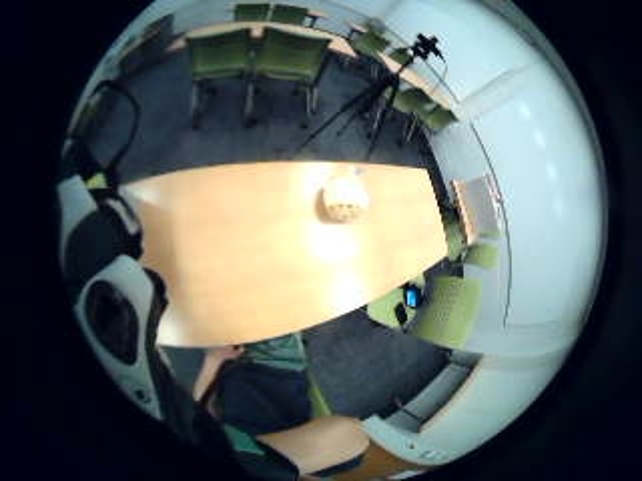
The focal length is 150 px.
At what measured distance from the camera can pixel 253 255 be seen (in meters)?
0.324

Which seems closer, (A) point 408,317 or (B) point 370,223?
(B) point 370,223

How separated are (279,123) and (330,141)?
1.620ft

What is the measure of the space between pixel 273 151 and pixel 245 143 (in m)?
0.247

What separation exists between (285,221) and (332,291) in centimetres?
21.7

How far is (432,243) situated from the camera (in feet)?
1.901

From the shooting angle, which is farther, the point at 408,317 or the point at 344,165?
the point at 408,317

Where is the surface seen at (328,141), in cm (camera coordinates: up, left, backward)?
(84.4, -1.9, -128.1)

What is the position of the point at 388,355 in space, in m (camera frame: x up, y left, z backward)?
(-1.341, -0.669, -1.249)

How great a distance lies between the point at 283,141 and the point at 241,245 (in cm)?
114.8

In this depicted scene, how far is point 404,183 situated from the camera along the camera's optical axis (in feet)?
1.857

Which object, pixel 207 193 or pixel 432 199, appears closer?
pixel 207 193

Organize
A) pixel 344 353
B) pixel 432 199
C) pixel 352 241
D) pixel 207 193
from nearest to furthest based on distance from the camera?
pixel 207 193 → pixel 352 241 → pixel 432 199 → pixel 344 353

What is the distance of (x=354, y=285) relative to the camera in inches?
16.20

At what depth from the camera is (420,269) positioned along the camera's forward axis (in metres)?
0.525

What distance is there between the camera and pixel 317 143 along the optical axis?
4.068ft

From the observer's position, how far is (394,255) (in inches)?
19.00

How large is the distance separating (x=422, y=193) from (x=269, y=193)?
2.084 feet

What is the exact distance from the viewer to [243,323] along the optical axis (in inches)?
11.44

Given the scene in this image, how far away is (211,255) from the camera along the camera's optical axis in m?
0.287

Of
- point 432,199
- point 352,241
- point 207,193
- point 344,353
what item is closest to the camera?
point 207,193

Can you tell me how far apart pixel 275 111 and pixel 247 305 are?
1.603m

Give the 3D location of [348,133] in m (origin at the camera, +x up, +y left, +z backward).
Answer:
(1.021, -0.228, -1.385)
